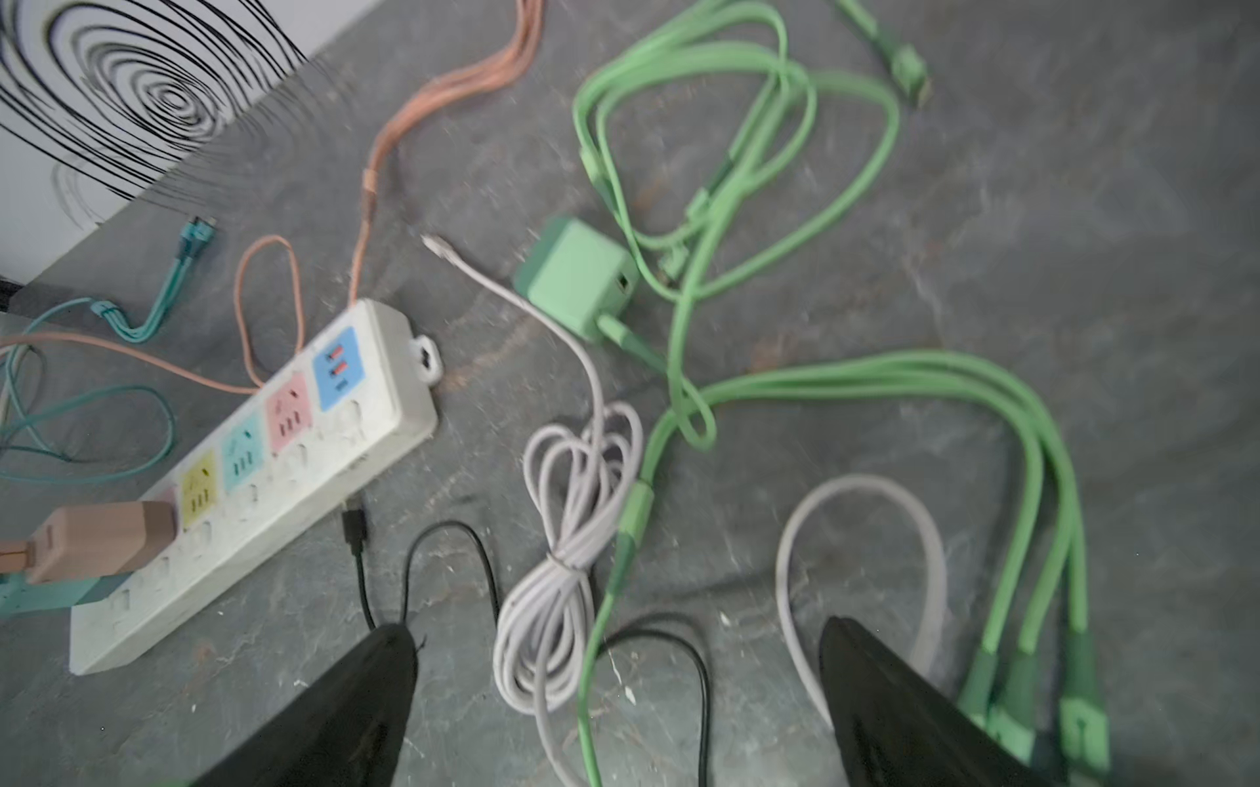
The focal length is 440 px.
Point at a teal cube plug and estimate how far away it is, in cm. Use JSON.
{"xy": [579, 271], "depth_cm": 19.4}
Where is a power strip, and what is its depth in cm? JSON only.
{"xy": [343, 411], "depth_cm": 23.0}
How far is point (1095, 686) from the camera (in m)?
0.124
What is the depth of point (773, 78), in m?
0.203
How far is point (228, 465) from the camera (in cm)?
26.1
